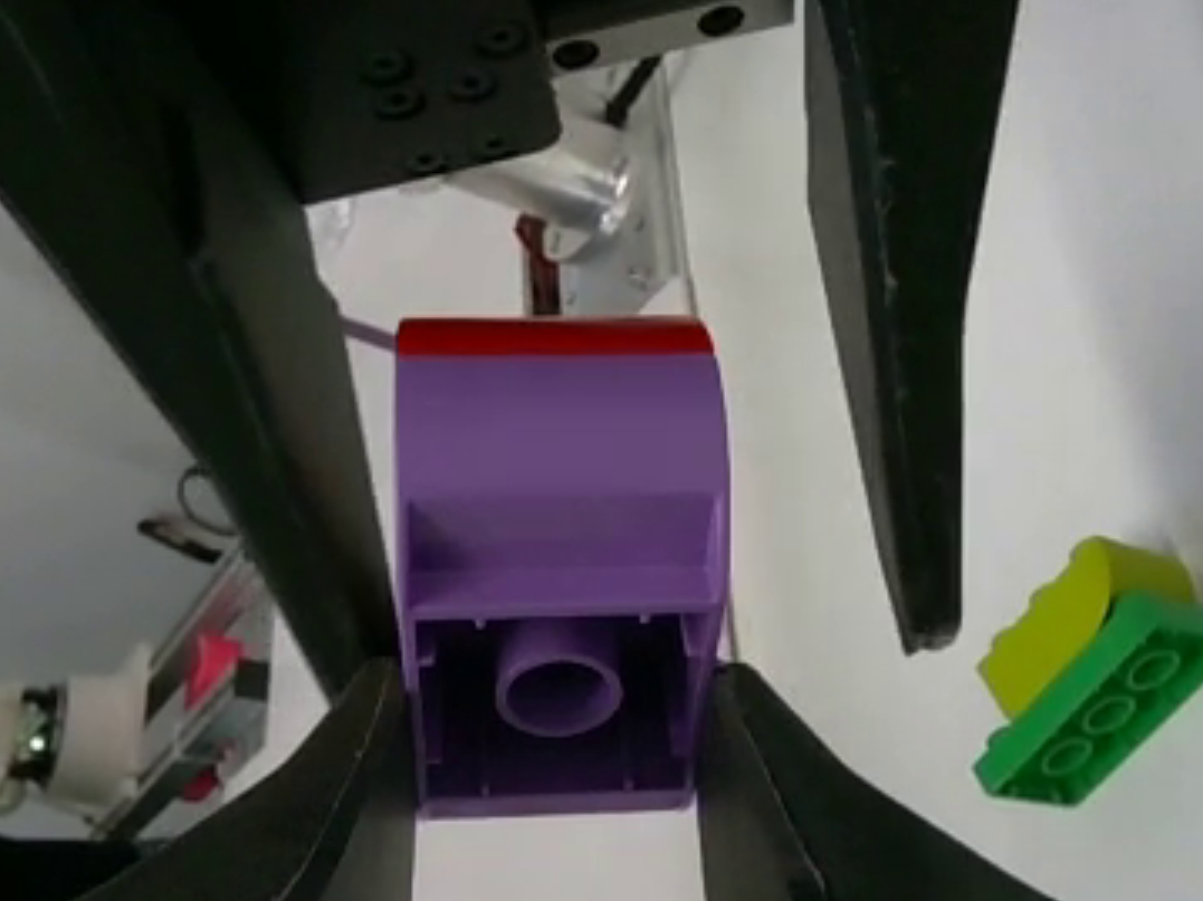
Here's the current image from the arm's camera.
The purple lego located at (564, 460) stays where it is. Does the green brick located at (1157, 648) need to be moved left or right to reach it?
Answer: Left
From the camera's point of view, does the green brick located at (1157, 648) need to move closer or farther to get to the purple lego located at (564, 460)?
Answer: Closer
width of the purple lego located at (564, 460) more than 50 millimetres? Answer yes or no.
Answer: No
Considering only the image's vertical axis, to reach the purple lego located at (564, 460), which way does the green brick located at (1157, 648) need to move?
Answer: Up
